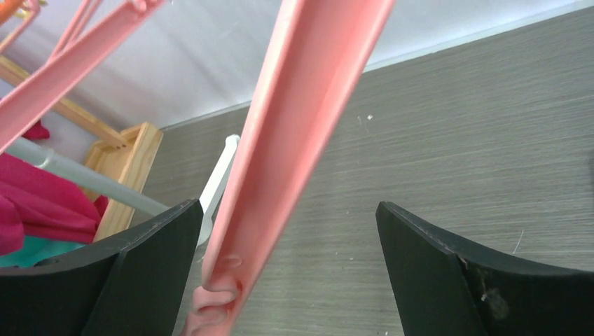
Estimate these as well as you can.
3D dist the surface at <382, 109> to the surface at <41, 253>:
616 millimetres
which farther the surface at <195, 105> or the surface at <333, 223>:
the surface at <195, 105>
the surface at <195, 105>–the surface at <218, 106> distance:
58 millimetres
depth of the surface at <382, 109>:
473 millimetres
the surface at <429, 78> to the surface at <333, 223> dist:
265 millimetres
the surface at <41, 253> depth (from camera):
509 millimetres
